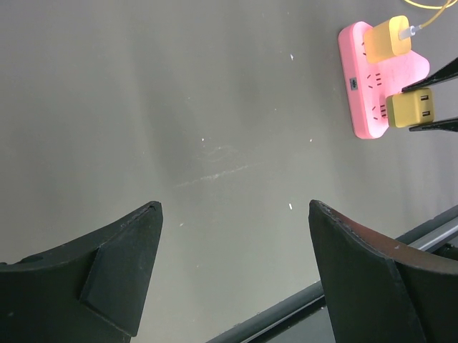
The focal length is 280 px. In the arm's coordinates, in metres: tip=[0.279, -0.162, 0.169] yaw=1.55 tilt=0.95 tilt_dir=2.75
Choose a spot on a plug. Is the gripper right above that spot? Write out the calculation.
Plug: at (409, 108)
Where the gripper would land: (169, 189)
Offset right in the image ≈ 0.258 m
Offset up in the image ≈ 0.090 m
Image right, in the arm's axes = (cos(yaw), sin(yaw)) = (cos(1.55), sin(1.55)) = (0.021, 1.000)
Image up, in the arm's axes = (-sin(yaw), cos(yaw)) = (-1.000, 0.021)
Move = offset right × image right + offset up × image up = 0.258 × (0.021, 1.000) + 0.090 × (-1.000, 0.021) = (-0.085, 0.260) m
Target = tip + move = (0.279, -0.162) + (-0.085, 0.260) = (0.194, 0.098) m
Distance to move = √((-0.085)² + 0.260²) = 0.274 m
Lined up (within 0.02 m)? 0.274 ≥ 0.02, so no
